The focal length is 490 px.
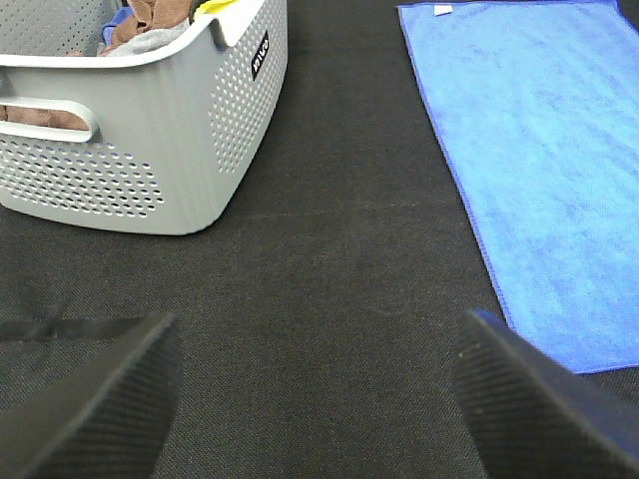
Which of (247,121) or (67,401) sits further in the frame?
(247,121)

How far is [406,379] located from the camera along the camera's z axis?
1.107ft

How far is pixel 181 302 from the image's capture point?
1.240 feet

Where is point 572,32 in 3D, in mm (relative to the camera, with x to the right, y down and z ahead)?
(315, -229, 615)

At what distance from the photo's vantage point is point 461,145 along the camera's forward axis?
490mm

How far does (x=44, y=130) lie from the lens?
329 mm

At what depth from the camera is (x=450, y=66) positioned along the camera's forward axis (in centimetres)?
57.3

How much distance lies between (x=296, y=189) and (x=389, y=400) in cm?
20.9

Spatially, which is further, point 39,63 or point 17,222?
point 17,222

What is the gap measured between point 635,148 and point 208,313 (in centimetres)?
43.1

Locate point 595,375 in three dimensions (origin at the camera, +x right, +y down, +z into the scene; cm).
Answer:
(19.0, 10.8, 34.1)

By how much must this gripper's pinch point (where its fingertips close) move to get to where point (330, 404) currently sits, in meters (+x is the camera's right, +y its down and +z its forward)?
(0.009, 0.092, 0.206)

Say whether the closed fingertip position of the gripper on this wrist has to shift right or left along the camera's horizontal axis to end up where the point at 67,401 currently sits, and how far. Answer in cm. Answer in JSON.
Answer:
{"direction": "left", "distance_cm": 3.9}

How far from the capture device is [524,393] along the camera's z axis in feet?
0.288

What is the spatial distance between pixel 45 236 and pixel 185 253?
122mm

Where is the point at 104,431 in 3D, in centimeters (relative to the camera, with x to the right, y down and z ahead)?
(-3.4, 3.5, 8.0)

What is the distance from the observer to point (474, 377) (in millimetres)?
109

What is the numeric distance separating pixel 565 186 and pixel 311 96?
0.903 feet

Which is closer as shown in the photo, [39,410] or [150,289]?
[39,410]

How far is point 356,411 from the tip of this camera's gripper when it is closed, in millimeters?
225

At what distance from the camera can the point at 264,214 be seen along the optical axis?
0.438 meters

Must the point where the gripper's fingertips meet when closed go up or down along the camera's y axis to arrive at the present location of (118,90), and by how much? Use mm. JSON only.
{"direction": "up", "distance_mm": 109}

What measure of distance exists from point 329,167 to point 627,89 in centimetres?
34.6

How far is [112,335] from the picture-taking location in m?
0.360

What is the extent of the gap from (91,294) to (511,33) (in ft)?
1.824

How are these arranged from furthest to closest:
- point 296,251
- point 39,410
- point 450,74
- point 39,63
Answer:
point 450,74 > point 296,251 > point 39,63 > point 39,410

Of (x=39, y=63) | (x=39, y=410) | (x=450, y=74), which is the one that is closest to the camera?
(x=39, y=410)
